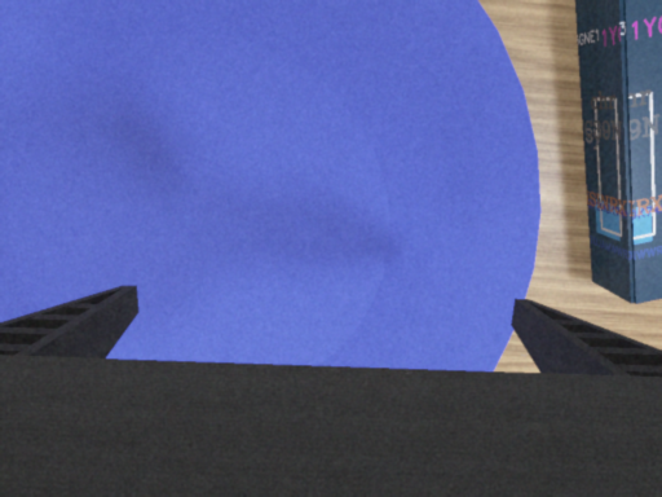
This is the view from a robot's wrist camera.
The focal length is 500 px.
What's the range from the camera to the point at [468, 66]? (Unit: inches) A rough figure will do. Just the number.
Answer:
6
What distance is there between the point at [464, 357] and the point at [61, 209]? (Unit: inches) A rough figure will do. Just the number.
Answer:
5
What is the depth value of the plate located at [270, 176]? (Unit: inches) A rough figure will do. Just the number.
Answer:
6
How far does the camera sit from the point at [190, 82]? (Unit: inches) A rough figure will do. Just the number.
Answer:
6
Depth estimate for the point at [362, 319], please. (Unit: inches) A rough figure will do. Just the number.
Answer:
7
Need depth of the point at [521, 0] from the camera. (Unit: inches) A rough figure will do. Just the number.
Answer:
6
From where this photo was taken, how far away is the point at [375, 58]? (Unit: inches) A rough figure will do. Just the number.
Answer:
6
